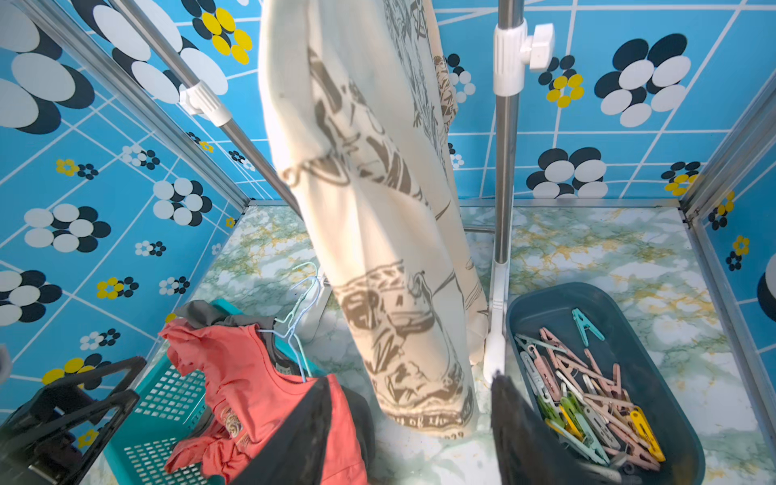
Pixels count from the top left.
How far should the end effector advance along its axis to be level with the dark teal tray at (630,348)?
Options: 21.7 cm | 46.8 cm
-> 21.7 cm
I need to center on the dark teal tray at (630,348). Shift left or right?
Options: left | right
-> right
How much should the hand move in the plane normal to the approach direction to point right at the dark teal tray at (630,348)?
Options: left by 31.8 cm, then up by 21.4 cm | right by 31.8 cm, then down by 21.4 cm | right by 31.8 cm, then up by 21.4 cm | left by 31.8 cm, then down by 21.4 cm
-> right by 31.8 cm, then down by 21.4 cm
